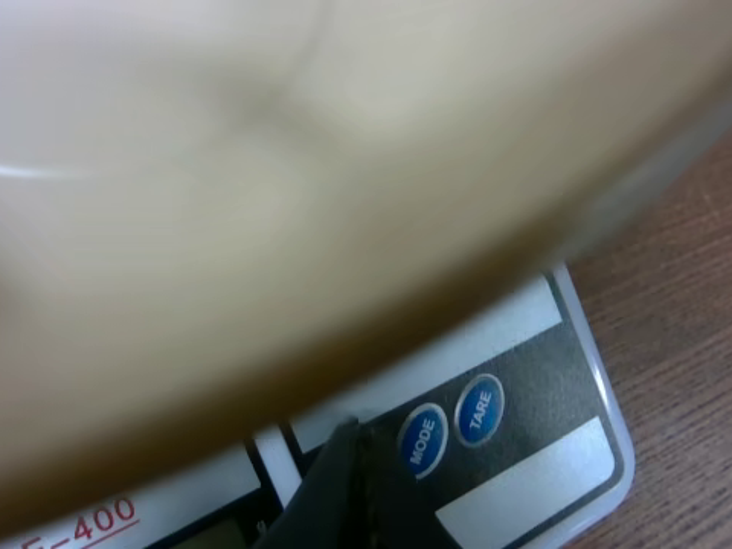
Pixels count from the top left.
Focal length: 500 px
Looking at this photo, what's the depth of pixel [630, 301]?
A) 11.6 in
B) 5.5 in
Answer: B) 5.5 in
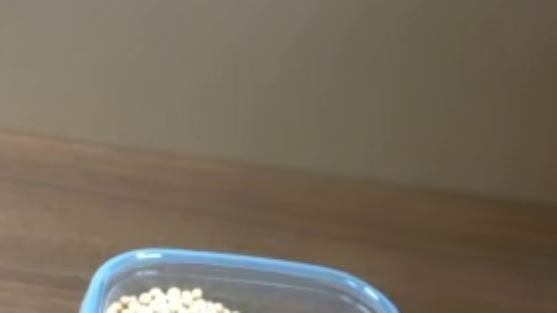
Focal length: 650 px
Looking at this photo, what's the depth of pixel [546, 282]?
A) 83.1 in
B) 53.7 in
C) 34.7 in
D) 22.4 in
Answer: D) 22.4 in
